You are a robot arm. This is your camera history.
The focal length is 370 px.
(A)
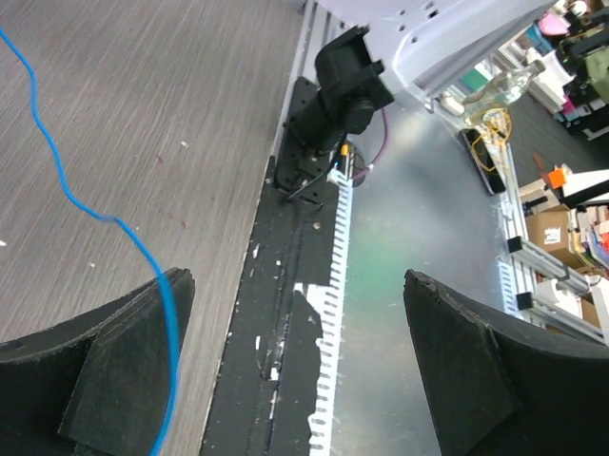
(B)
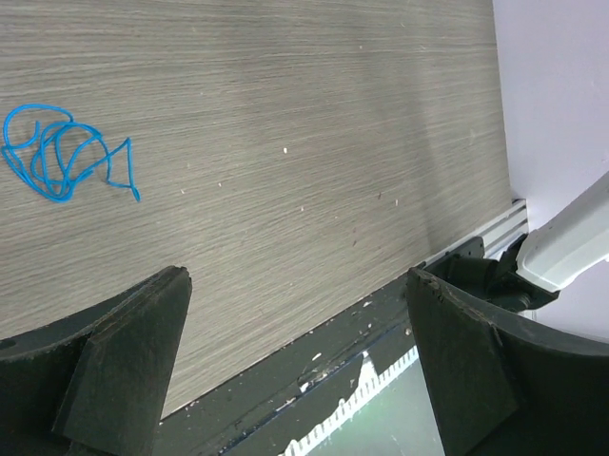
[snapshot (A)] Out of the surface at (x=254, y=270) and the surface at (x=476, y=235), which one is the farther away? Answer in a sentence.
It's the surface at (x=476, y=235).
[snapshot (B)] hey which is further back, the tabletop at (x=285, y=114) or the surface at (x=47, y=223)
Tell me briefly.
The tabletop at (x=285, y=114).
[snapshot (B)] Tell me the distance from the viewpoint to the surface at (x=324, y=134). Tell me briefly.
Roughly 403 mm.
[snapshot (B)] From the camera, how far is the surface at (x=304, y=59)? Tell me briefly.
Depth: 383 mm.
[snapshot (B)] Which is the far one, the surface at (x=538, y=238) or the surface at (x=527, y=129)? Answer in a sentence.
The surface at (x=527, y=129) is more distant.
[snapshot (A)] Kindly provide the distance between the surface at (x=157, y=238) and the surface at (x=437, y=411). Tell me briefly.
~294 mm
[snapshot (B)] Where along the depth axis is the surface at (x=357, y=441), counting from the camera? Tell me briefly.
Close to 449 mm.
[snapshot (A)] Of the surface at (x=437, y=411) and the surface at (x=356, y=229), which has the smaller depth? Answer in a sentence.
That would be the surface at (x=437, y=411).
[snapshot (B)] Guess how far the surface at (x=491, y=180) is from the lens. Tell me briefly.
658 mm from the camera.
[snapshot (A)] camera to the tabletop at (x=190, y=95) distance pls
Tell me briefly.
Close to 424 mm.
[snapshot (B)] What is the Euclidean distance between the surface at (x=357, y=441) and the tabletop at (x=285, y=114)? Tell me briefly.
Just about 388 mm.
